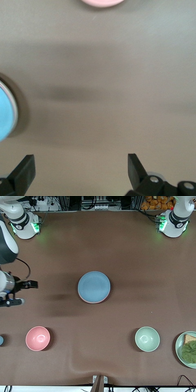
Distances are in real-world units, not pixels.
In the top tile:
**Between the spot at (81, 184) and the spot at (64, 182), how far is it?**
A straight line from the spot at (64, 182) to the spot at (81, 184) would be 5.4cm long.

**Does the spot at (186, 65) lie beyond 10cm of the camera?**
yes

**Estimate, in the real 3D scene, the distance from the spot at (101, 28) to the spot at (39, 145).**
The segment joining the spot at (101, 28) and the spot at (39, 145) has a length of 36.5cm.

